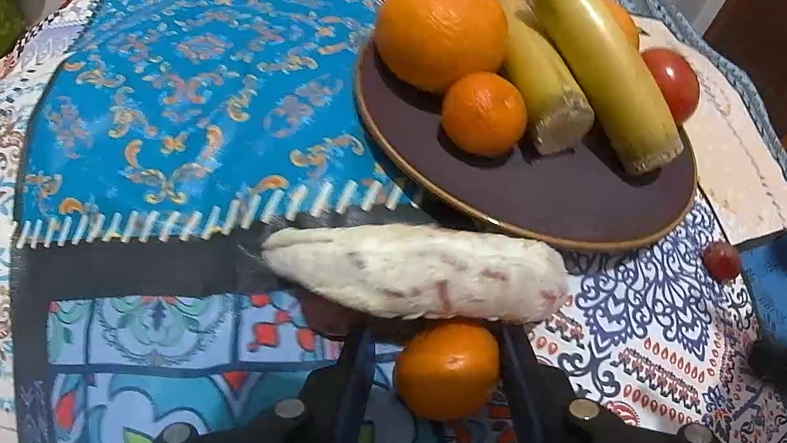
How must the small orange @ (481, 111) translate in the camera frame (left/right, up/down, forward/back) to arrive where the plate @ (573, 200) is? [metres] 0.05 m to the right, 0.03 m down, 0.02 m forward
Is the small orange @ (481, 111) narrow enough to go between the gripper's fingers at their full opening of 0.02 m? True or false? False
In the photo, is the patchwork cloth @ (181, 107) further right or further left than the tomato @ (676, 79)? Left
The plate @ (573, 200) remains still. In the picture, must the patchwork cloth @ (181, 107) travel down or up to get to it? Down
